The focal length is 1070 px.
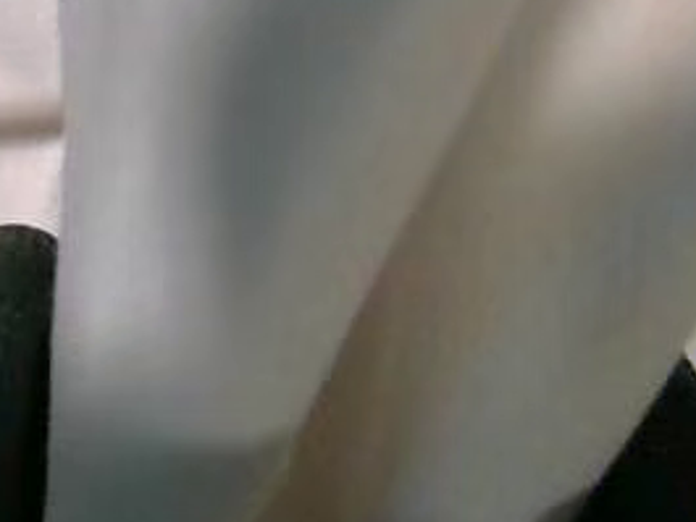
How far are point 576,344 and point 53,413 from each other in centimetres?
3.2

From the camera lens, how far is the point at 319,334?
0.205 feet

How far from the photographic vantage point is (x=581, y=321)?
0.06 m

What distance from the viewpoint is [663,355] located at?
66 millimetres

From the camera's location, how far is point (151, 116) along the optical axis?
0.06m

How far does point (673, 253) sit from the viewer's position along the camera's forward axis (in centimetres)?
6.5

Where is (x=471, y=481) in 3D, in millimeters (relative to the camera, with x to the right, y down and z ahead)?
(7, 13, 66)

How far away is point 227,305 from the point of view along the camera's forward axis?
0.06 meters

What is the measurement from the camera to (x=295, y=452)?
0.07 metres

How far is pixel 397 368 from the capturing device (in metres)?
0.07

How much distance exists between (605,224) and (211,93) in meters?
0.02

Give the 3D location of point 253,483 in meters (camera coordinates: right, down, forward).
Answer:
(-0.006, 0.013, 0.065)

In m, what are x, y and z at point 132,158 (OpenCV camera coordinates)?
(-0.013, -0.006, 0.062)

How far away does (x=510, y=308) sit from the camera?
0.06 metres
